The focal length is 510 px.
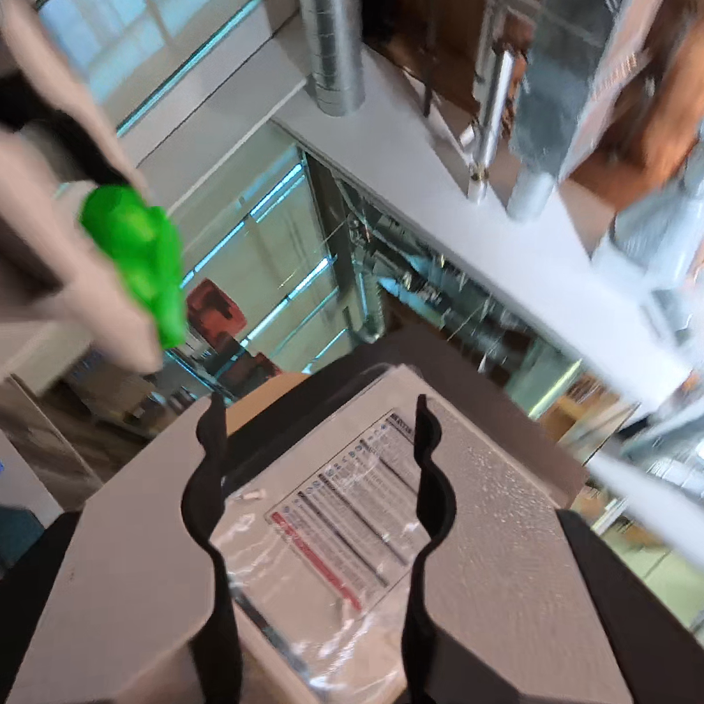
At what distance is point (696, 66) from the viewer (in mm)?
2670

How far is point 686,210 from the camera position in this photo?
238.9 cm

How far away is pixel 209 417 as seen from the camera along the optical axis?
0.384ft

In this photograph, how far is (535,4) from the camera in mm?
2455

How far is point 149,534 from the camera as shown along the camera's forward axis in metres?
0.080

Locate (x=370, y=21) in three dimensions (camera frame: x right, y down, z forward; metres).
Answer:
(0.087, -2.025, 3.776)

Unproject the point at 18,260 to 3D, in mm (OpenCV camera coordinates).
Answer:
(-94, -22, 146)

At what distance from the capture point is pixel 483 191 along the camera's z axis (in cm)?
314.9

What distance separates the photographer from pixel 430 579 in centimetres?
7.3

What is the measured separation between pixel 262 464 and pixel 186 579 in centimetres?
42.1

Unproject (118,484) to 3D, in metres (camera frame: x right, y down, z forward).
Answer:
(-0.045, 0.027, 0.093)

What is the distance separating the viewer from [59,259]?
155 mm

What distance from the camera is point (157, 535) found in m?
0.080
